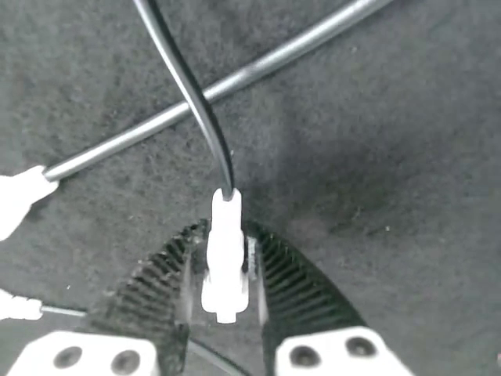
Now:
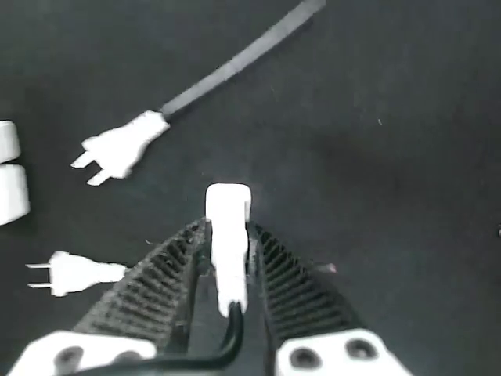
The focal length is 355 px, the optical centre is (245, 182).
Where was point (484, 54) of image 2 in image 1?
out of view
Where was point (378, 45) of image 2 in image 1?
[421, 144]
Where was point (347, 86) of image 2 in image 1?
[353, 188]
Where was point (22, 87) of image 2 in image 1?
out of view
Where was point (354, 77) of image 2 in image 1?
[366, 179]
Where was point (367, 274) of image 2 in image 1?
hidden
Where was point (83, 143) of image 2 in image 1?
out of view
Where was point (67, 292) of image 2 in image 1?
out of view
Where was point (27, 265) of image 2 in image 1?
out of view
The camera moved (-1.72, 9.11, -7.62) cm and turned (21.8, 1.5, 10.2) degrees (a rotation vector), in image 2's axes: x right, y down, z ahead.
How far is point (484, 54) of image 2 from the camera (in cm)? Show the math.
Same point in image 1: out of view, so can't triangulate
Depth by eye ~ 18.4 cm
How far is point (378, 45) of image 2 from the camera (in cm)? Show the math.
Same point in image 1: (421, 144)
Lens distortion: small
With the camera's turn undone = (421, 144) rotated by (-21.8, -1.5, -10.2) degrees = (415, 250)
Disparity in y = 250 - 45 = 205 px
Pixels from centre = 250 - 182 = 68 px
Depth = (focal length * move down - pixels from centre * move ahead) / disparity = (355 * 9.11 - 68 * (-7.62)) / 205 = (3234.05 - (-518.16)) / 205 = 3752.21 / 205 = 18.3 cm
